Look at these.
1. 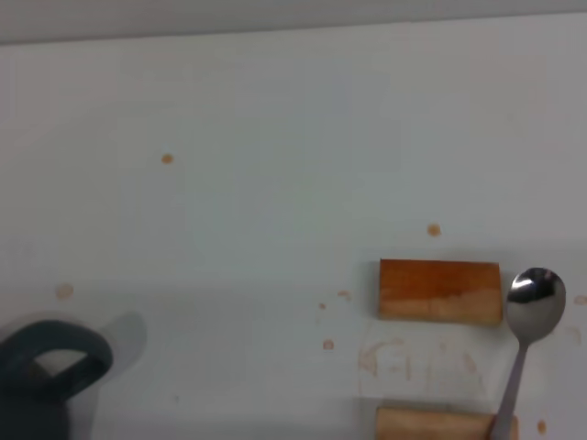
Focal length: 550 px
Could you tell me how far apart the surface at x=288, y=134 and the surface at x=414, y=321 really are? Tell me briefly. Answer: Around 14.9 cm, point to point.
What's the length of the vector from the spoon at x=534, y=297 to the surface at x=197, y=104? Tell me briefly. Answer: 25.1 cm or so.
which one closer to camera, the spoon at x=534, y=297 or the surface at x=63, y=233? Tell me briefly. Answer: The nearer one is the spoon at x=534, y=297.
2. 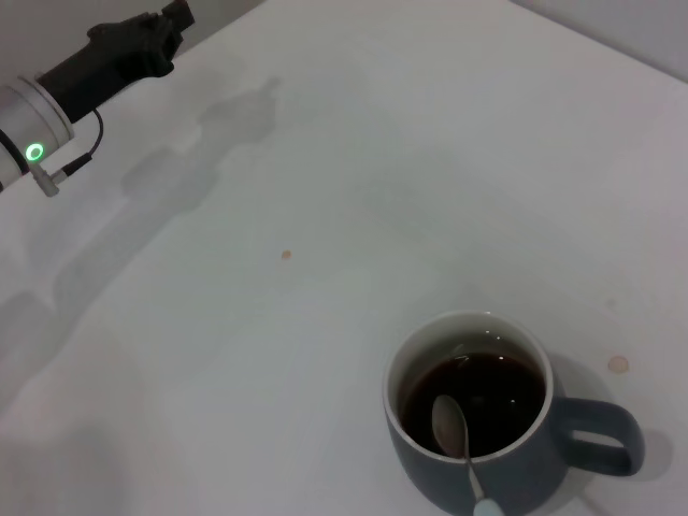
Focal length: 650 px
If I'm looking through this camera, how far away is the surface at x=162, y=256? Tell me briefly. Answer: Somewhere near 53.9 cm.
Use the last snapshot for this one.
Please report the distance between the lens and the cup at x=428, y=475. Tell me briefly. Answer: Somewhere near 30.7 cm.
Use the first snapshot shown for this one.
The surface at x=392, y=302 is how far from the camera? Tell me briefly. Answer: Estimated at 28.6 cm.
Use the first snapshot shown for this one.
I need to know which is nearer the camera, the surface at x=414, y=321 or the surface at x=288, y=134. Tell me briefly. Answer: The surface at x=414, y=321 is the nearer one.
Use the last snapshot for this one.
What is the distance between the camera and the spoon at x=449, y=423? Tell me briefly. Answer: 31.9 cm or so.
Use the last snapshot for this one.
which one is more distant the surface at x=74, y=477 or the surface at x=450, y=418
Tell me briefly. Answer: The surface at x=74, y=477, by depth.
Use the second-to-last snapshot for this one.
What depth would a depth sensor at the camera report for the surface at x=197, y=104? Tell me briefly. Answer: I'd estimate 39.1 cm.
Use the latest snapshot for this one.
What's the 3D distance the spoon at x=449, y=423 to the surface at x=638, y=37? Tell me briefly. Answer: It's about 34.6 cm.
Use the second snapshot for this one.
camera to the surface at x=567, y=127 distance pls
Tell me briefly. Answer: Roughly 49.8 cm.
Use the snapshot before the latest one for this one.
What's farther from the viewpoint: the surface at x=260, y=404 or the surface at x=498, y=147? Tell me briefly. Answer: It would be the surface at x=498, y=147.
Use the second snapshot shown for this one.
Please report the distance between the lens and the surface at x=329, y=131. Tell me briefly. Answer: Its depth is about 57.4 cm.
